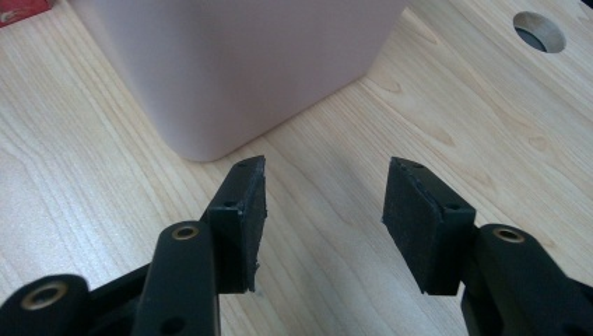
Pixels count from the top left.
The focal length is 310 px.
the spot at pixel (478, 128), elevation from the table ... 0.0 centimetres
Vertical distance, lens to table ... 16.0 centimetres
